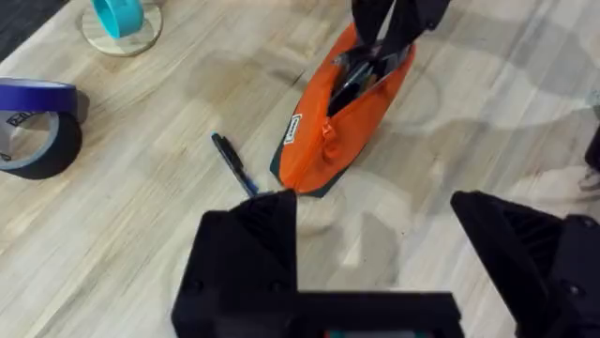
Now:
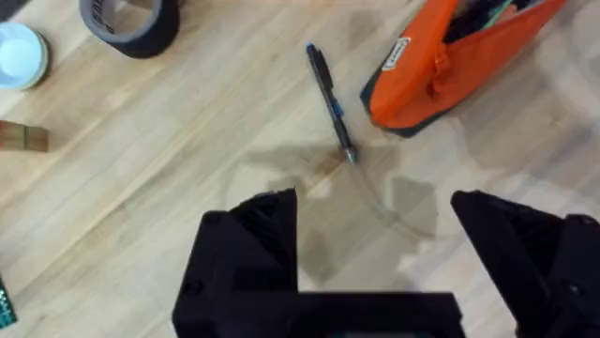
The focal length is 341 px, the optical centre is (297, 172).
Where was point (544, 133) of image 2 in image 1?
[431, 168]
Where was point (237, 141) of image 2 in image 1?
[158, 238]
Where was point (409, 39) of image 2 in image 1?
[300, 115]
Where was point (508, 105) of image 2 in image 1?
[396, 151]
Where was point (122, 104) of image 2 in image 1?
[26, 229]
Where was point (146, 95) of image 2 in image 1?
[53, 213]
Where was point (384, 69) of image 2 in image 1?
[285, 143]
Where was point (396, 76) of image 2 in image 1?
[295, 148]
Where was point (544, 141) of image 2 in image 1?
[433, 174]
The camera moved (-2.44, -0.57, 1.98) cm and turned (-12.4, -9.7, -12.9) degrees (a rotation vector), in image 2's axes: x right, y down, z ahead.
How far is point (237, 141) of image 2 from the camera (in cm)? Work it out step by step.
Same point in image 1: (158, 238)
Lens distortion: small
Corrected for the turn = (158, 238) rotated by (12.4, 9.7, 12.9) degrees = (220, 138)
Parallax in x = 220 − 237 = -17 px
Pixels from centre = 220 − 297 = -77 px
Depth = (focal length × move right − pixels from centre × move ahead) ÷ parallax = (341 × (-2.44) − (-77) × 1.98) ÷ (-17) = (-832.04 − (-152.46)) ÷ (-17) = -679.58 ÷ (-17) = 40.0 cm
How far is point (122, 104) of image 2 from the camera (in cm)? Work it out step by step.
Same point in image 1: (26, 229)
Lens distortion: small
Corrected for the turn = (26, 229) rotated by (12.4, 9.7, 12.9) degrees = (111, 104)
Parallax in x = 111 − 122 = -11 px
Pixels from centre = 111 − 297 = -186 px
Depth = (focal length × move right − pixels from centre × move ahead) ÷ parallax = (341 × (-2.44) − (-186) × 1.98) ÷ (-11) = (-832.04 − (-368.28)) ÷ (-11) = -463.76 ÷ (-11) = 42.2 cm
